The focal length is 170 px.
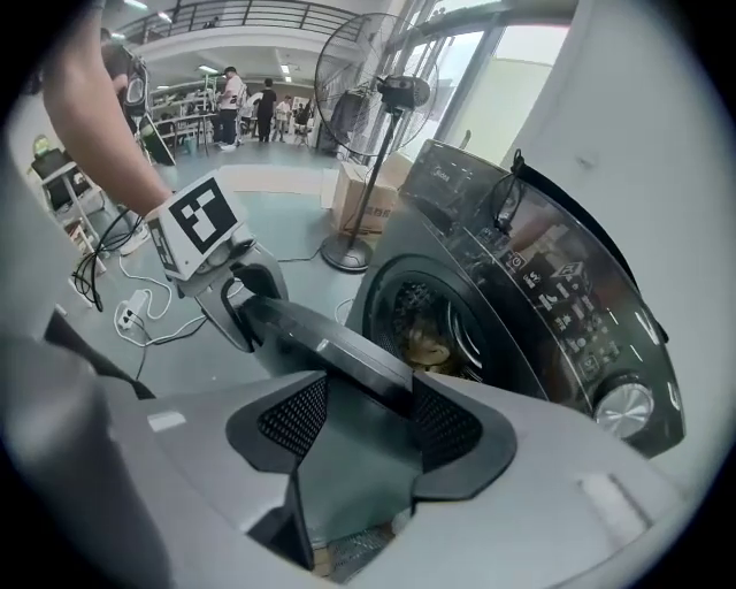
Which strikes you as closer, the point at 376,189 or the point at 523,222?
the point at 523,222

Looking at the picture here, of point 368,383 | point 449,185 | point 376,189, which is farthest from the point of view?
point 376,189

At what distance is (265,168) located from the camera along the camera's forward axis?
1.983m

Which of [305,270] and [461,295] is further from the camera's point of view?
[305,270]

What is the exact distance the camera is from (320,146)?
319.0cm

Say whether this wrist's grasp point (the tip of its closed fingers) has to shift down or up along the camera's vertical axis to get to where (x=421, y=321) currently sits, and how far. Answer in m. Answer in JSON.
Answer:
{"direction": "down", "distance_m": 0.076}

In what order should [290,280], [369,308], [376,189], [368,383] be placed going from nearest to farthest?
[368,383] → [369,308] → [290,280] → [376,189]

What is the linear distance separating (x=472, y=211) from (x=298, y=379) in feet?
0.870

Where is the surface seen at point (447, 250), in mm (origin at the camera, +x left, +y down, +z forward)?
(-121, -62, 252)

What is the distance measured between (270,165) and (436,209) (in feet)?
9.972

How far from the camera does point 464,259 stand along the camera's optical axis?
0.227 m

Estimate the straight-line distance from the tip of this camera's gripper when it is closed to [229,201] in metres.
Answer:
0.194

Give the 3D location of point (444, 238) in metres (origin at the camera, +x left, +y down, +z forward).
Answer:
(-0.119, -0.082, 0.257)

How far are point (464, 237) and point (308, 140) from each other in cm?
489.2

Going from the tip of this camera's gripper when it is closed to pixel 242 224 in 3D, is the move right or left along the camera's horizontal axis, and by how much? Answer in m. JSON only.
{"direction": "left", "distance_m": 0.127}

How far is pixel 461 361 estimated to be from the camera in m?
0.644

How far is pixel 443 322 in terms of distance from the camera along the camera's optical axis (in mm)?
660

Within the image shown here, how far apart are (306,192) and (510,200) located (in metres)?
2.031

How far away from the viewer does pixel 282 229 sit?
1.228 meters

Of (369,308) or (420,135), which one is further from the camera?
(420,135)

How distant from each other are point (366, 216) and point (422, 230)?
1.074 meters

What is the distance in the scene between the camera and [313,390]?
80mm

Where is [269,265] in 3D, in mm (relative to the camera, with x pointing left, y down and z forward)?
(133, -34, 212)

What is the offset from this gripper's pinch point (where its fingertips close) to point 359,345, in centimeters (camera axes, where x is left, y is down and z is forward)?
(0.0, -1.7, 0.2)

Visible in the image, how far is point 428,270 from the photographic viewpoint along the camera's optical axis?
0.304 meters

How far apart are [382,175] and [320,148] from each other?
10.526 feet

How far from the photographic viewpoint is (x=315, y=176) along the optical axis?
2091 millimetres
